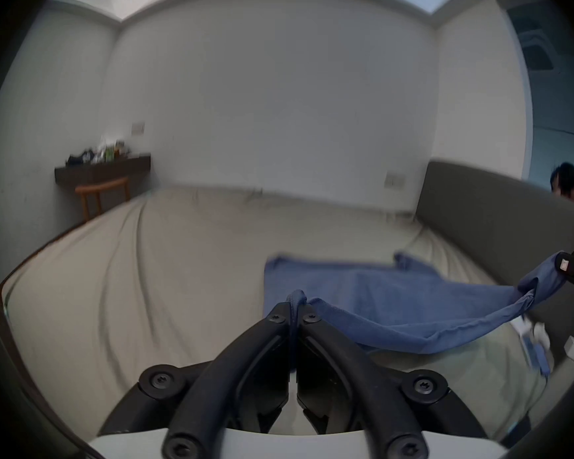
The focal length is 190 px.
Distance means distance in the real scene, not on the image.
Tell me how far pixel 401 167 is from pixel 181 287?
151.2 centimetres

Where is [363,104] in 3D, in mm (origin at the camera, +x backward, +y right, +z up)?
(-1050, 527, 866)

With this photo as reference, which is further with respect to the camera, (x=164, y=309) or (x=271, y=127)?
(x=271, y=127)

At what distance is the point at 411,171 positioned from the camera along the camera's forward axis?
1207 mm

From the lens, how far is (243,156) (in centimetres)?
125.8

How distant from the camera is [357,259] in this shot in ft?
2.12

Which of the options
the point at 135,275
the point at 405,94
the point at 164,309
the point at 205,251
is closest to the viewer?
the point at 164,309

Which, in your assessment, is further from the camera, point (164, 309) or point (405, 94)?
point (405, 94)

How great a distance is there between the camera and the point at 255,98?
108.3 centimetres

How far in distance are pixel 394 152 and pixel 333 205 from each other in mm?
621

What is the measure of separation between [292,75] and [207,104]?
64.7cm

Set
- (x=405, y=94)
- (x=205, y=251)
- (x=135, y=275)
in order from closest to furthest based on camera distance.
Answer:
1. (x=135, y=275)
2. (x=205, y=251)
3. (x=405, y=94)

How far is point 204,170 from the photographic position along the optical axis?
1.31 meters

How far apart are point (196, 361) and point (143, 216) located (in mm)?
760

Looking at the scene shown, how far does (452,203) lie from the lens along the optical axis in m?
0.86

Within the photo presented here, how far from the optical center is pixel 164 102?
3.542 feet

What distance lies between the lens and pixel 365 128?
111.9 cm

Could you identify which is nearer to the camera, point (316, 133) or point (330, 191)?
point (316, 133)

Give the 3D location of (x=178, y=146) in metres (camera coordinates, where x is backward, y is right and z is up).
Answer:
(-1.235, -0.859, 0.638)

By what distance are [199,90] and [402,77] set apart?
152.8 cm

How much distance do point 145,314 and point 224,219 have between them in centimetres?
56.3

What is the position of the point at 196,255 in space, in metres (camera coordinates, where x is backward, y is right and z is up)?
(-0.551, -0.286, -0.083)

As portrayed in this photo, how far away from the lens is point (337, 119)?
1112 millimetres
